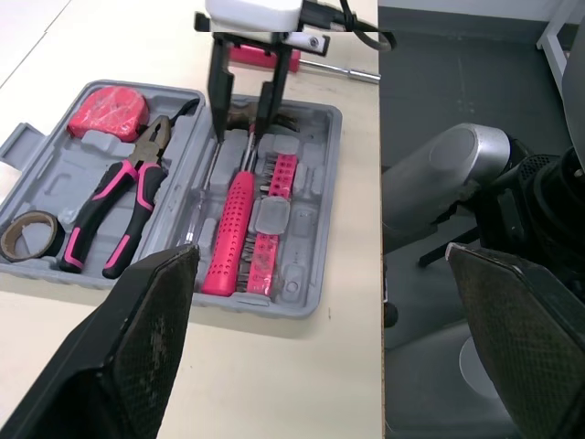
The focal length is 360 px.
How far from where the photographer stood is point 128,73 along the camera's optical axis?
0.371 meters

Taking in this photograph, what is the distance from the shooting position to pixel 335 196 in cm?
29.6

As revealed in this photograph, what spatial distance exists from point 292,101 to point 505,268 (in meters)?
0.276

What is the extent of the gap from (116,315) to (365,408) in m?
0.195

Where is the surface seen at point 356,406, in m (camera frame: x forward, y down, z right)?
(0.215, 0.112, 0.038)

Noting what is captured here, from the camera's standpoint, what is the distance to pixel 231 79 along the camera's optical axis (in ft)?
0.843

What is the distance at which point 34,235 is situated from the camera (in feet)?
0.862

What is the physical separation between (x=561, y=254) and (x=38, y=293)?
38.8cm

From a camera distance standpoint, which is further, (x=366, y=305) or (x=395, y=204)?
(x=395, y=204)

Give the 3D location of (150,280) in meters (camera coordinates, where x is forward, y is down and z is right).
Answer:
(0.071, 0.012, -0.029)

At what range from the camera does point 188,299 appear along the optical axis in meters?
0.094

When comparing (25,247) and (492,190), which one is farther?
(492,190)

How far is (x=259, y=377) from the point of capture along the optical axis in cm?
22.2

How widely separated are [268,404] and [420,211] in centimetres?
31.5

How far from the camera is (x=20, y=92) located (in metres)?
0.356

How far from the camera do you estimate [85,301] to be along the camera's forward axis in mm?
242

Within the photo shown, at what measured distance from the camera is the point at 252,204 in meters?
0.276

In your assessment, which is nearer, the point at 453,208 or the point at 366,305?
the point at 366,305

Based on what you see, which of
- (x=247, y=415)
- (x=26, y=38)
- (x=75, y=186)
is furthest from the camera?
(x=26, y=38)

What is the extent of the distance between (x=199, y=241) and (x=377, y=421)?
0.164 metres

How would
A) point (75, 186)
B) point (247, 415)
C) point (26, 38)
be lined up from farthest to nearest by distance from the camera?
point (26, 38), point (75, 186), point (247, 415)

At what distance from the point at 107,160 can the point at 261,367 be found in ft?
0.699

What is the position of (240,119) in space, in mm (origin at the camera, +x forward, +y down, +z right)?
(318, -90, -47)
